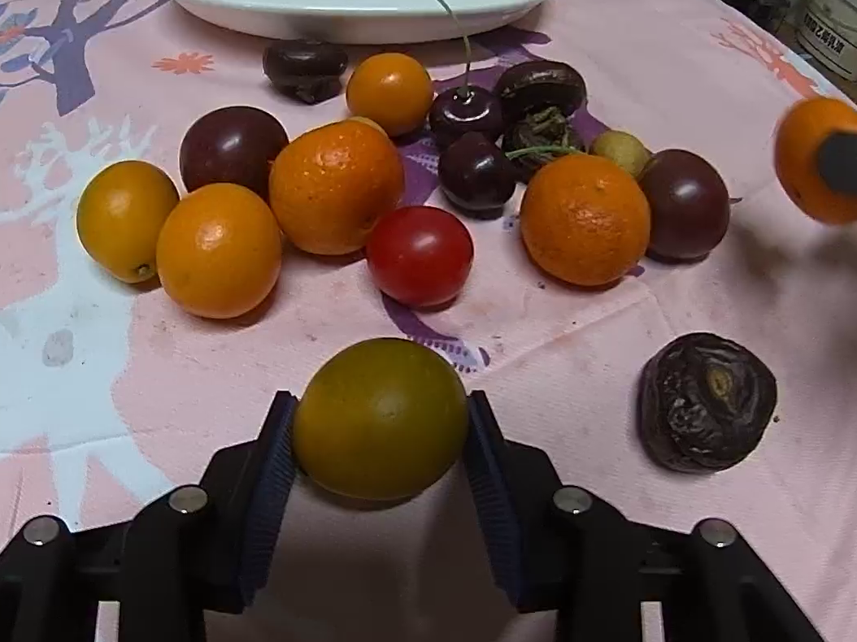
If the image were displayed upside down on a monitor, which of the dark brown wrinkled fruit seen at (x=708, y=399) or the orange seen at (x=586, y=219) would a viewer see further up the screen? the dark brown wrinkled fruit
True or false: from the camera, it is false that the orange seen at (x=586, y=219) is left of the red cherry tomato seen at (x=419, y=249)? true
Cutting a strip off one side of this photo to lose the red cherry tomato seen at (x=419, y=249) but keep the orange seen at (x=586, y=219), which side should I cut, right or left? left
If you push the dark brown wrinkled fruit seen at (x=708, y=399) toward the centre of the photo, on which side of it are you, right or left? right
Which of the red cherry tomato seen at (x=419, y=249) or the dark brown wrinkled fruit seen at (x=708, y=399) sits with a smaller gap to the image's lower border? the dark brown wrinkled fruit
